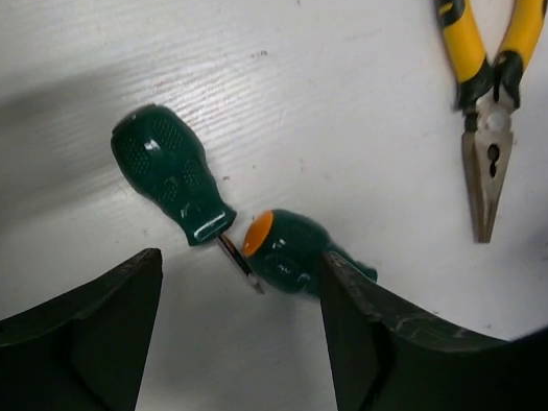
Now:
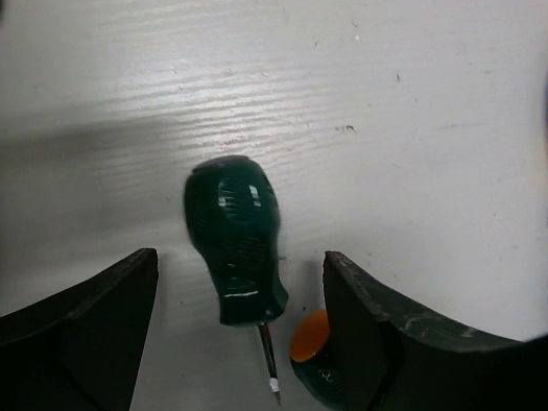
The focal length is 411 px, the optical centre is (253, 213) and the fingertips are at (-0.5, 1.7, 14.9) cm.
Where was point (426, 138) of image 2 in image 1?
[333, 51]
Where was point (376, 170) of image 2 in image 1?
[294, 87]
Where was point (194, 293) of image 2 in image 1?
[155, 223]
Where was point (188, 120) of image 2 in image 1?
[119, 71]
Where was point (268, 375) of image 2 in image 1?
[243, 272]
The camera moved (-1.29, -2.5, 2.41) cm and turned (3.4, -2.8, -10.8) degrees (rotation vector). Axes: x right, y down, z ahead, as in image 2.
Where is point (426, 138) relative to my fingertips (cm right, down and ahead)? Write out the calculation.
In image 1: (333, 51)
Lens distortion: small
With the camera's turn undone = (333, 51) rotated by (-3.4, 2.8, 10.8) degrees = (379, 96)
Disparity in x = 379 - 426 = -47 px
Pixels from centre = 379 - 253 = 126 px
Depth = (focal length * move right - pixels from centre * move ahead) / disparity = (411 * (-1.29) - 126 * 2.41) / (-47) = (-530.19 - 303.66) / (-47) = -833.85 / (-47) = 17.7 cm
Right of the camera = (x - centre x) * depth / focal length = (426 - 253) * 17.7 / 411 = 7.5 cm
Down from the camera = (y - centre y) * depth / focal length = (138 - 213) * 17.7 / 411 = -3.2 cm
From the fingertips = (right, down, depth) - fingertips = (7.5, -3.2, 17.7) - (-0.5, 1.7, 14.9) = (8.0, -4.9, 2.8) cm
Between the fingers? no
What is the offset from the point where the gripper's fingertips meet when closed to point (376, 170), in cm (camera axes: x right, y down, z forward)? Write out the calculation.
In image 1: (294, 87)
Lens distortion: small
With the camera's turn undone = (294, 87) rotated by (-3.4, 2.8, 10.8) degrees = (334, 124)
Disparity in y = 124 - 170 = -46 px
Pixels from centre = 124 - 213 = -89 px
Depth = (focal length * move down - pixels from centre * move ahead) / disparity = (411 * (-2.5) - (-89) * 2.41) / (-46) = (-1027.5 - (-214.49)) / (-46) = -813.01 / (-46) = 17.7 cm
Right of the camera = (x - centre x) * depth / focal length = (376 - 253) * 17.7 / 411 = 5.3 cm
Down from the camera = (y - centre y) * depth / focal length = (170 - 213) * 17.7 / 411 = -1.9 cm
From the fingertips = (right, down, depth) - fingertips = (5.3, -1.9, 17.7) - (-0.5, 1.7, 14.9) = (5.8, -3.6, 2.8) cm
Between the fingers? no
